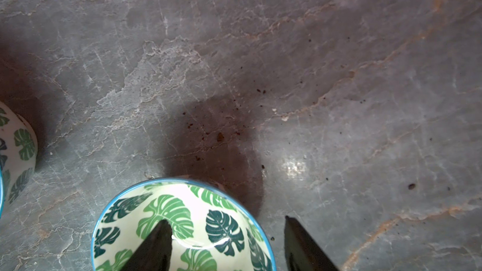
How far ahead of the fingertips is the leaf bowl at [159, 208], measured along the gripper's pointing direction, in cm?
Moving straight along its axis, the tool tip reaches the level of the leaf bowl at [159, 208] after 5.5 centimetres.
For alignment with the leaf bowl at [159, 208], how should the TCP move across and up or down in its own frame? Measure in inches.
The in-plane displacement from the gripper axis to the leaf bowl at [159, 208] amounts to 2.2 inches to the left and 2.0 inches down.
